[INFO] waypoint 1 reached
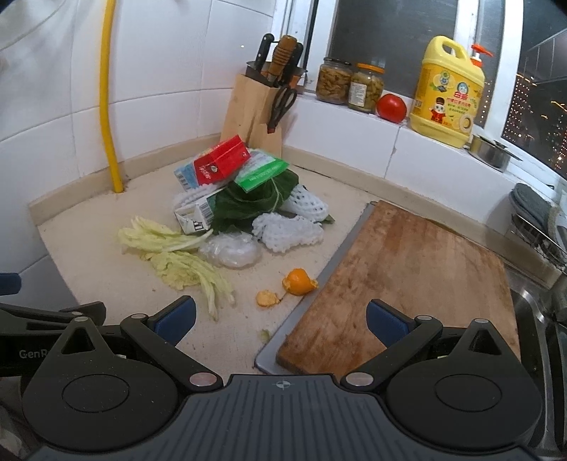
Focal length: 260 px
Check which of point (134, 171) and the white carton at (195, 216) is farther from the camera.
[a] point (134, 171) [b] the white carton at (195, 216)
[a] point (134, 171)
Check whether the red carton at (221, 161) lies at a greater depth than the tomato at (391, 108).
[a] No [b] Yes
[a] No
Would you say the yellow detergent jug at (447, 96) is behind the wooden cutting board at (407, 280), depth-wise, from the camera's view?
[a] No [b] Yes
[b] Yes
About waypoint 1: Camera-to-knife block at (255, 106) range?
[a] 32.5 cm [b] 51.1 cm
[b] 51.1 cm
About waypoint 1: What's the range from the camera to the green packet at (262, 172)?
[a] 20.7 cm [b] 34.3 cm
[b] 34.3 cm
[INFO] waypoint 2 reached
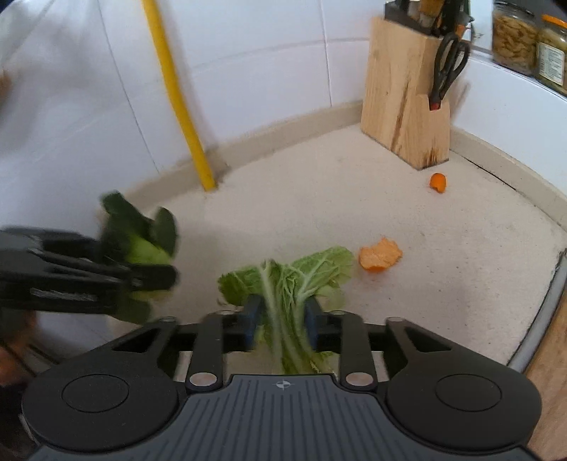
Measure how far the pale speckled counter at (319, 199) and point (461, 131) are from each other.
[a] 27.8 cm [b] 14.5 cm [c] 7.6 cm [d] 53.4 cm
[a] 27.8 cm
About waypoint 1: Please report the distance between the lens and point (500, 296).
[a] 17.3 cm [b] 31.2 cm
[b] 31.2 cm
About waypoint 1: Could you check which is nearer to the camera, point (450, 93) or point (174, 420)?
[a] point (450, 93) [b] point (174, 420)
[b] point (174, 420)
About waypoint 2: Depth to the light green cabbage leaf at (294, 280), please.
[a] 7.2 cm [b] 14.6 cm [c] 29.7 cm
[b] 14.6 cm
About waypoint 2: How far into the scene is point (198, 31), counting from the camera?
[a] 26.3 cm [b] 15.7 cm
[a] 26.3 cm
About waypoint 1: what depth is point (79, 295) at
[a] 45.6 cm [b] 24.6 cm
[b] 24.6 cm
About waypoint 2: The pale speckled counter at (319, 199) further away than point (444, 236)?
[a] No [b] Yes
[b] Yes
